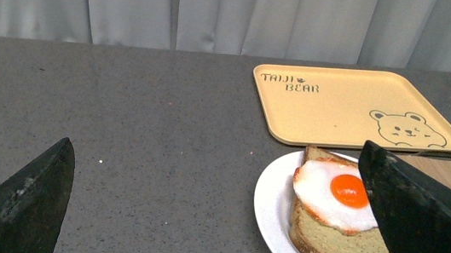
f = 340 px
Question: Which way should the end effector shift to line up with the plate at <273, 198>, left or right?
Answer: right

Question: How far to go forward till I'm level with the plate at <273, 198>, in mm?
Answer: 201

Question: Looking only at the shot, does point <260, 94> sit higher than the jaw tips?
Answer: yes

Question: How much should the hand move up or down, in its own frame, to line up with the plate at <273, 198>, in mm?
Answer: down: 239

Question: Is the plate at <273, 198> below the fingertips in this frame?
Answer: yes

